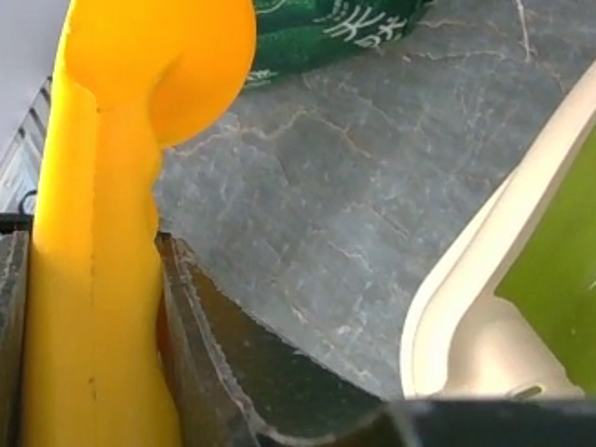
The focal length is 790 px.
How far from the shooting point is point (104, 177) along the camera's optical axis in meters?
0.137

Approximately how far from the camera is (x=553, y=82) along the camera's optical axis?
48.8cm

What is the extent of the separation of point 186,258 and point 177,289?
0.050 feet

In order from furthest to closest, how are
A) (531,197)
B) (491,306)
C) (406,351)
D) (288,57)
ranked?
(288,57)
(406,351)
(491,306)
(531,197)

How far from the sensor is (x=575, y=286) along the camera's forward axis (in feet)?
1.483

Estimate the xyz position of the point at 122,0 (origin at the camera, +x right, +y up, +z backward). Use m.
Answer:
(-0.038, 0.049, -0.166)

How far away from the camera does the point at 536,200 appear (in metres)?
0.355

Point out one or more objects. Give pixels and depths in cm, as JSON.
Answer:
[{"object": "scoop", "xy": [140, 33], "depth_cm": 16.6}]

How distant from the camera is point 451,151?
525mm

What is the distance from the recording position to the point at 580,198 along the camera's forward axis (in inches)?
16.19

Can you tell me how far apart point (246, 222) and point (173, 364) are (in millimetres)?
527

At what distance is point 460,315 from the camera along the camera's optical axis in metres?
0.388

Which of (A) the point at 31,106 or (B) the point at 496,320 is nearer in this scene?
(B) the point at 496,320

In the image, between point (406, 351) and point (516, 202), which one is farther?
point (406, 351)

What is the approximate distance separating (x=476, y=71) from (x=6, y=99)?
0.565m

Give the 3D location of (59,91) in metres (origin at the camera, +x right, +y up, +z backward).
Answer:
(-0.048, 0.027, -0.153)

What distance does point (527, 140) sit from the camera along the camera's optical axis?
0.495 meters
